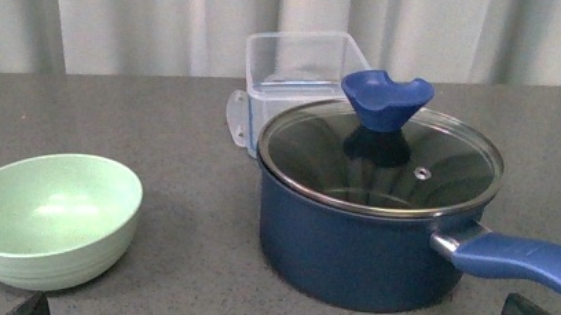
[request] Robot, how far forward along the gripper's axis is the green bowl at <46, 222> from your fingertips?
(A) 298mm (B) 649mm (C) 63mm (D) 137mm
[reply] A
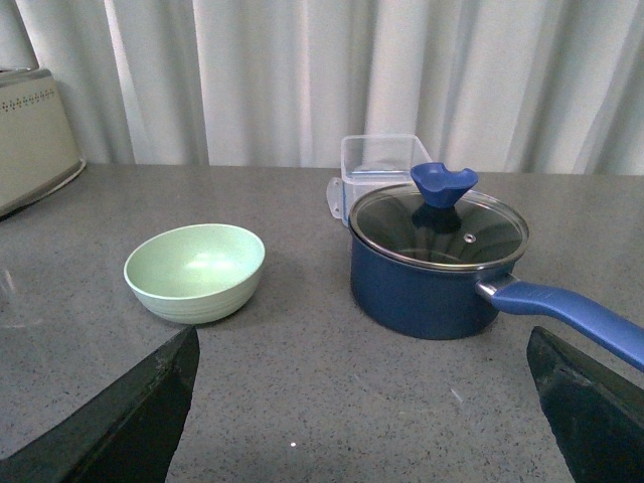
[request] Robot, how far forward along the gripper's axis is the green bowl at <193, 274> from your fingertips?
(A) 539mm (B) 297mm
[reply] B
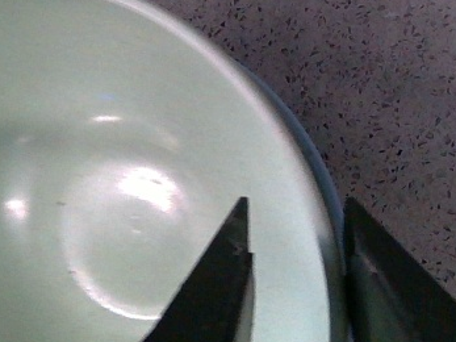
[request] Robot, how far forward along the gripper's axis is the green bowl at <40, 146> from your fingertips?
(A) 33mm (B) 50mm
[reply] B
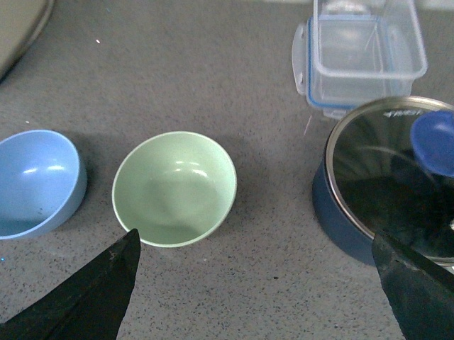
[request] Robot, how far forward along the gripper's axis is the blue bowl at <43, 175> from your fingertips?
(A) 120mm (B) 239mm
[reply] B
